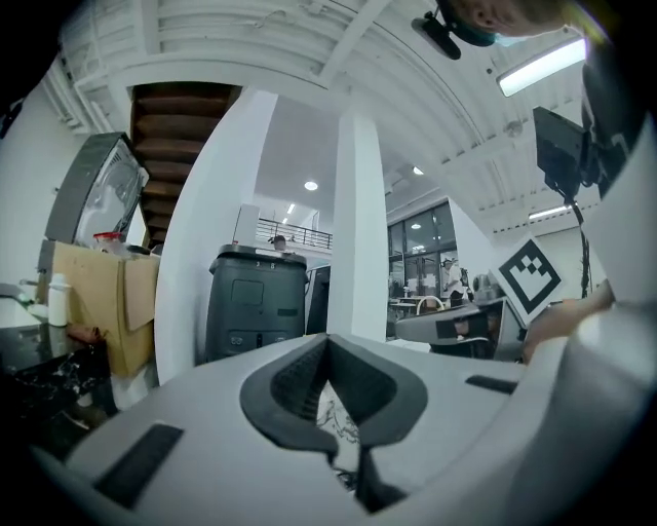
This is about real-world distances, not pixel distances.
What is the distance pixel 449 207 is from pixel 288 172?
6072mm

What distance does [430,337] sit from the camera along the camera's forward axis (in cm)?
13.0

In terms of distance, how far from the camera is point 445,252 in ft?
16.279

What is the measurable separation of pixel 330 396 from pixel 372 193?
3.020ft

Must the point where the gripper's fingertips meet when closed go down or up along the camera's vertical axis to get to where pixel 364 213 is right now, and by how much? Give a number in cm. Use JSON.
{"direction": "up", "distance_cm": 28.6}

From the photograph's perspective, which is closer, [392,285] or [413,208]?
[413,208]

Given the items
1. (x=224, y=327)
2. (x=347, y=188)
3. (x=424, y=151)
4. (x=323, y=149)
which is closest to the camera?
(x=224, y=327)

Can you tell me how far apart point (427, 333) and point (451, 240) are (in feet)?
21.294

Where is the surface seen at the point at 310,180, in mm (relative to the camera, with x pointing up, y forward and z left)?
(2931, 5257, 596)

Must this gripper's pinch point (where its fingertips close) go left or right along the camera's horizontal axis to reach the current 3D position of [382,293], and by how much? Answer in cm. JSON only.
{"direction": "right", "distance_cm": 25.4}

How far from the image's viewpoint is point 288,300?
82.6 centimetres

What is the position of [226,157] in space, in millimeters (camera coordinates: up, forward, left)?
(719, 850, 701)

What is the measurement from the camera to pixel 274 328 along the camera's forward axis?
2.488 ft

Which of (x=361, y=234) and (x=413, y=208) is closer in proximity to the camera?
(x=361, y=234)

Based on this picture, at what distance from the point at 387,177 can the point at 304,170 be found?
287.9 cm

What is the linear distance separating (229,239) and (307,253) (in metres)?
5.073

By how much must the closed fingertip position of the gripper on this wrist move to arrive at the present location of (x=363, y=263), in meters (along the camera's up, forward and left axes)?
(0.040, 0.568, -0.157)

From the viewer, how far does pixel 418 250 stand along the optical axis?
5.928 meters

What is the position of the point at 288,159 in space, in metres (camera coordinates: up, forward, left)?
(3.231, 4.374, 1.212)

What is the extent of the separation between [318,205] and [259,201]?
2.579 m

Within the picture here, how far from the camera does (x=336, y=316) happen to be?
2.395ft

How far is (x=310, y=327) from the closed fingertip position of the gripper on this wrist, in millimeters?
1253

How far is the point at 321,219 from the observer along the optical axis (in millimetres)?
7249

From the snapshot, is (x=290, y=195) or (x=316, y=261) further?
(x=316, y=261)

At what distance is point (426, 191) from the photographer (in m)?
5.208

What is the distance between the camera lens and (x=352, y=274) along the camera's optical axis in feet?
2.171

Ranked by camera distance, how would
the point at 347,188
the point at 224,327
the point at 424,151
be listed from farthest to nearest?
1. the point at 424,151
2. the point at 347,188
3. the point at 224,327
